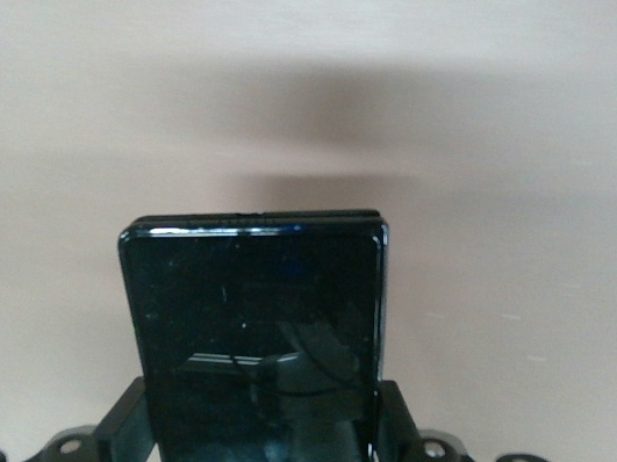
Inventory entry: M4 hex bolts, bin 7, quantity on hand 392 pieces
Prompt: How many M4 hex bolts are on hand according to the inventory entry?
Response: There are 392 M4 hex bolts on hand.

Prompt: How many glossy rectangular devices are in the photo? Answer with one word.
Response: One

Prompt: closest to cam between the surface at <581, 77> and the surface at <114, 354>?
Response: the surface at <581, 77>

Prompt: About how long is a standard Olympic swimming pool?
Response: 50 metres

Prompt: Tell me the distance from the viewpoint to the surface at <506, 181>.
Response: 0.208 metres

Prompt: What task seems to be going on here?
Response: The gripper seems to be holding or picking up a flat rectangular device.

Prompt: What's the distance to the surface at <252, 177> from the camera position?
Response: 0.219 metres

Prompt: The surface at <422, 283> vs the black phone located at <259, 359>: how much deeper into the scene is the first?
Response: 0.102 metres

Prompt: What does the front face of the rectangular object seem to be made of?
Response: It seems to be made of smooth, shiny glass or a similar glossy material.

